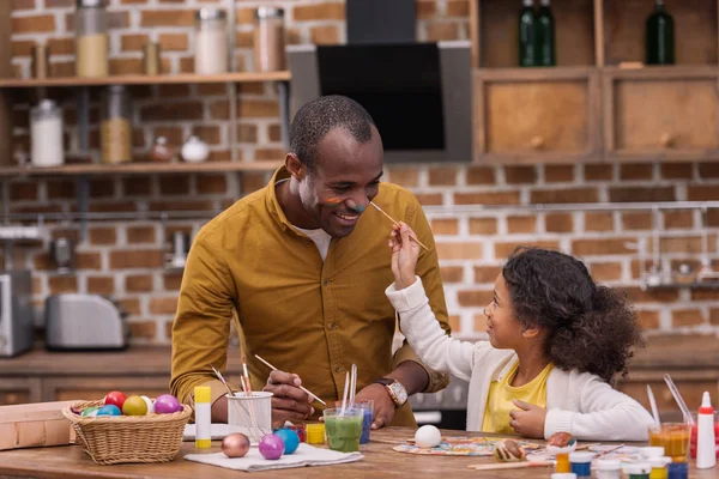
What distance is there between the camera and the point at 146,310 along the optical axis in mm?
7983

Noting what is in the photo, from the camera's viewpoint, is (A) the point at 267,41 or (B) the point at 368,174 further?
(A) the point at 267,41

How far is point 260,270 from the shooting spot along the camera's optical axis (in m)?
4.51

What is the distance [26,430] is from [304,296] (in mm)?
854

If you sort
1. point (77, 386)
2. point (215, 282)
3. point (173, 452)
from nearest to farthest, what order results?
point (173, 452)
point (215, 282)
point (77, 386)

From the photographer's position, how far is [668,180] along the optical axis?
25.5ft

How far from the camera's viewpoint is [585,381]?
413 centimetres

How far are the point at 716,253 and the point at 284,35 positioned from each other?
6.19 ft

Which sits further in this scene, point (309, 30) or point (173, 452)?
point (309, 30)

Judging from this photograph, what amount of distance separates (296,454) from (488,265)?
4.23 metres

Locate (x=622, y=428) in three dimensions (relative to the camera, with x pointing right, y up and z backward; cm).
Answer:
(51, -36, -381)

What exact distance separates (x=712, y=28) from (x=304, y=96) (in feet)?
5.31

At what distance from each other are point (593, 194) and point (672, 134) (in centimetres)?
69

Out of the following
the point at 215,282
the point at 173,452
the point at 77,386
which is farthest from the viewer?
the point at 77,386

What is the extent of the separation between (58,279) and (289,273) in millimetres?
3659

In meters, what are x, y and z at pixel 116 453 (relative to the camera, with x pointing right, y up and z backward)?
(-0.44, -0.39, -3.60)

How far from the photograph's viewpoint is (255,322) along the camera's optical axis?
14.9ft

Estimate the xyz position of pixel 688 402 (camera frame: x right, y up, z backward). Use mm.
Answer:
(1141, -568, -6868)

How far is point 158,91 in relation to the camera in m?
7.93

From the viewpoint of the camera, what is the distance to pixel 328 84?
736 centimetres

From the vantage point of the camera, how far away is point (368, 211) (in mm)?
4653

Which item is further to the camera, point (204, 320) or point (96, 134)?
point (96, 134)

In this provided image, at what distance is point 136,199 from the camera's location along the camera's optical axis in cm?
800
